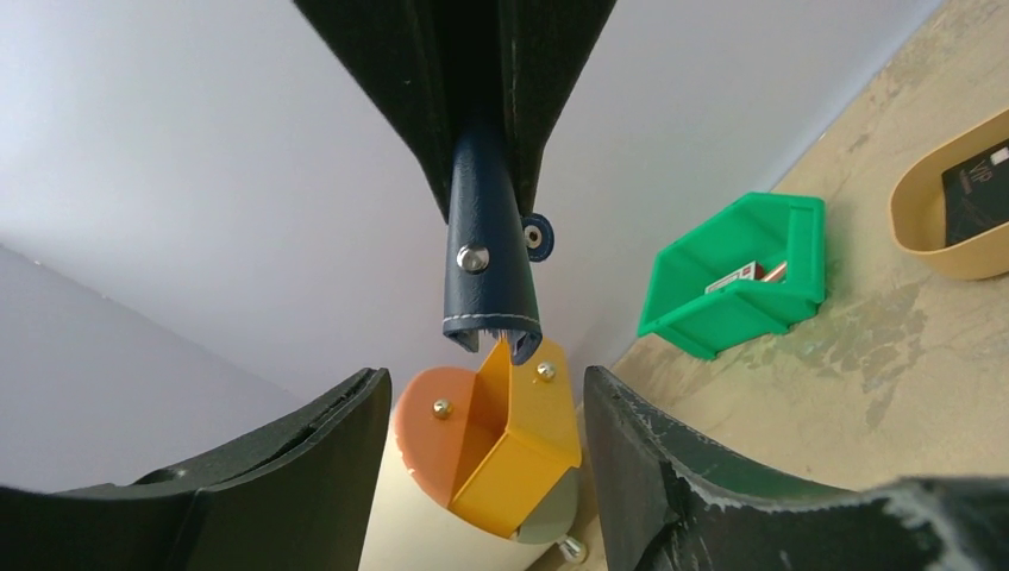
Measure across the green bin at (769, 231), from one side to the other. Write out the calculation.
True size ≈ 14.3 cm
Edges: (731, 205), (731, 346)
Size in pixels = 346 − 205 = 141 px
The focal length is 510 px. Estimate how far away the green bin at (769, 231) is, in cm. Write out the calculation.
Depth = focal length × true size ÷ size in pixels = 510 × 14.3 ÷ 141 = 51.7 cm
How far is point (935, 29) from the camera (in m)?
0.508
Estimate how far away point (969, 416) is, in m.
0.299
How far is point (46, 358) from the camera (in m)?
0.695
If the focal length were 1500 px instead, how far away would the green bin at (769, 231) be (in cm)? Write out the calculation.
Depth = focal length × true size ÷ size in pixels = 1500 × 14.3 ÷ 141 = 152.1 cm
